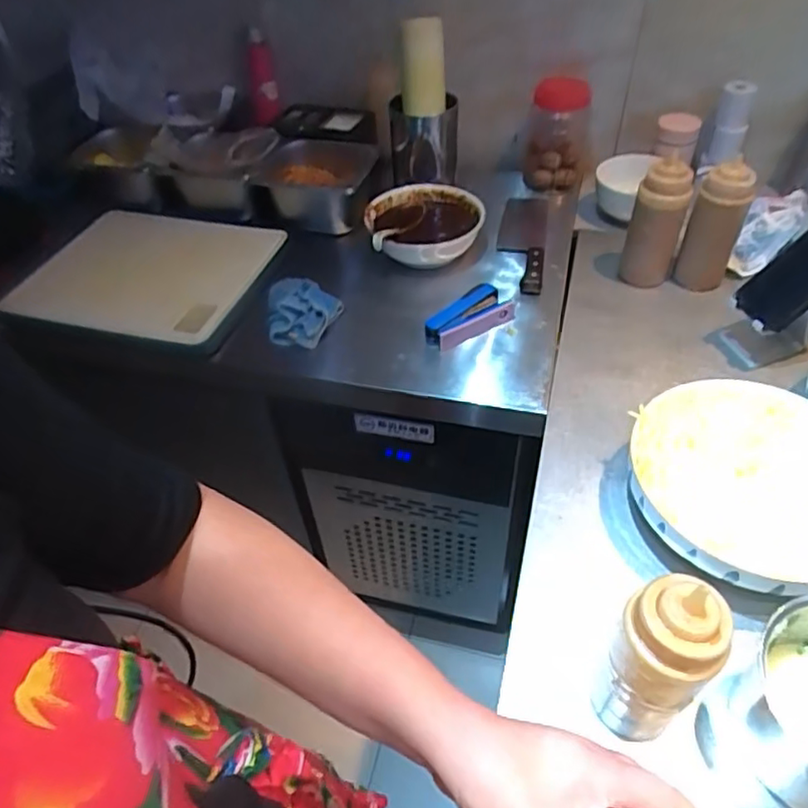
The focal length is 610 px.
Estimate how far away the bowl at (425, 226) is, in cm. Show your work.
Edges: (363, 219), (485, 219)
Actual size ~ 18.6 cm
Size in pixels = 485 - 363 = 122 px
Distance = focal length * actual size / size in pixels = 610 * 18.6 / 122 = 93.0 cm
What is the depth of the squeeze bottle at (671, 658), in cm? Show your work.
Edges: (717, 590), (598, 718)
Actual size ~ 12.1 cm
Size in pixels = sqrt((717 - 598)**2 + (718 - 590)**2) = 175 px
Distance = focal length * actual size / size in pixels = 610 * 12.1 / 175 = 42.2 cm
